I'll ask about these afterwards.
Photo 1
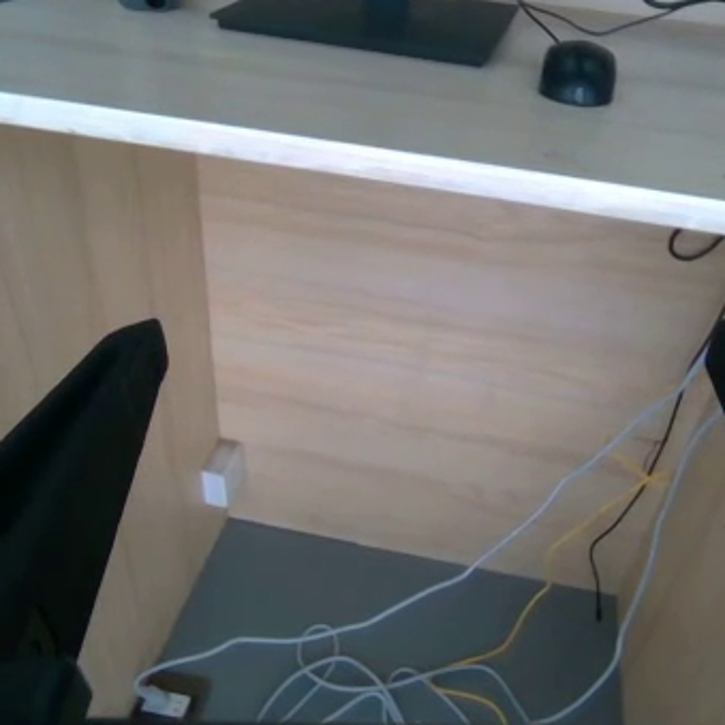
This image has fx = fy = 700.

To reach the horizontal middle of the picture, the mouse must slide left.
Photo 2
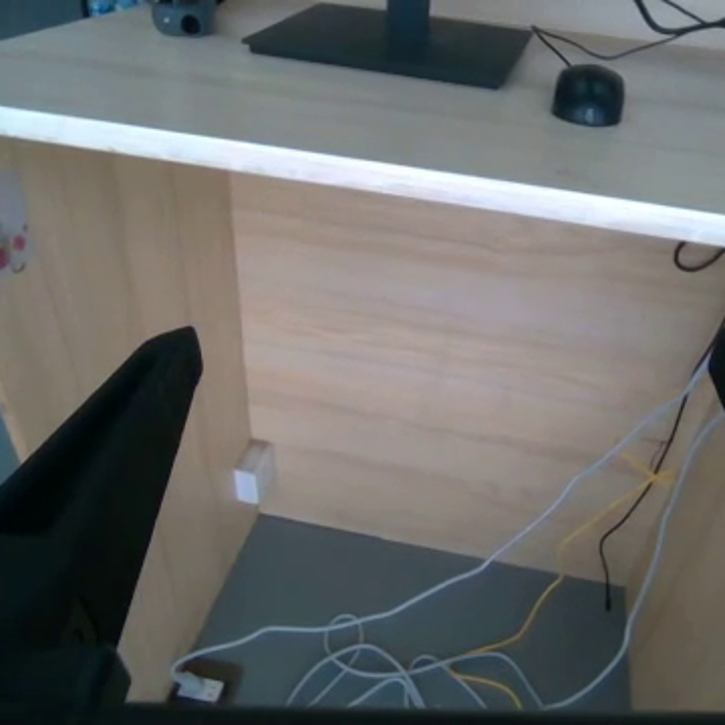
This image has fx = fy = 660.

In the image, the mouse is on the right.
